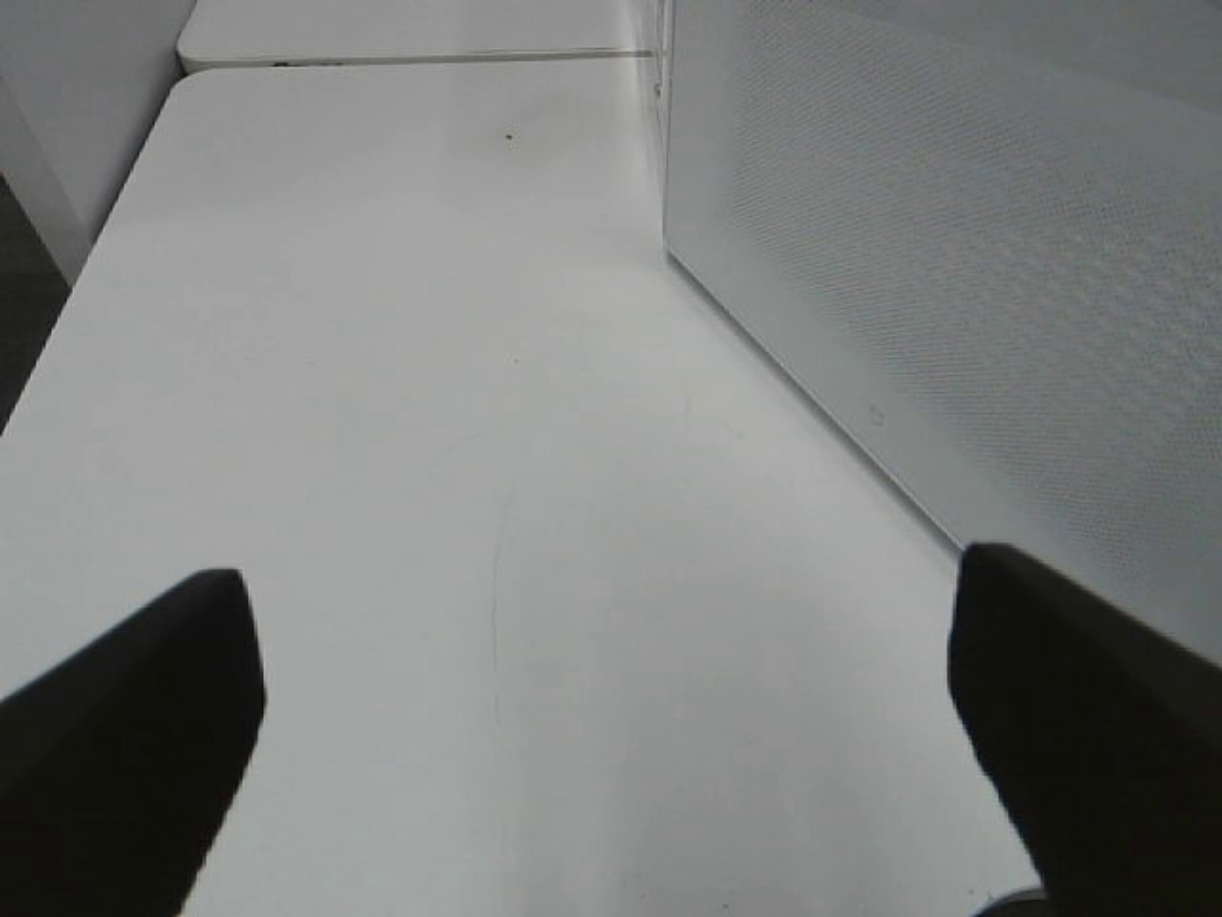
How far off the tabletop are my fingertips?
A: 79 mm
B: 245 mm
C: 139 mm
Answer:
B: 245 mm
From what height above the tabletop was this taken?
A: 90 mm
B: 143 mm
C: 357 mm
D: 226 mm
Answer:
C: 357 mm
